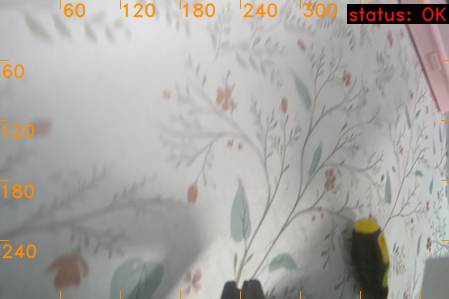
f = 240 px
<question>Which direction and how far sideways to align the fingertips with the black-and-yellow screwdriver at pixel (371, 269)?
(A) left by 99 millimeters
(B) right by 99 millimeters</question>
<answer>(B) right by 99 millimeters</answer>
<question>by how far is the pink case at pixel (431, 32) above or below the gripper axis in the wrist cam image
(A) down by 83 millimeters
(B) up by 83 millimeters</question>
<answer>(B) up by 83 millimeters</answer>
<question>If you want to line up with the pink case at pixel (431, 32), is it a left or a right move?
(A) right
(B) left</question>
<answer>(A) right</answer>
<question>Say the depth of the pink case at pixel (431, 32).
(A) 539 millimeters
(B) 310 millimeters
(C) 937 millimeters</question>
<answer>(B) 310 millimeters</answer>
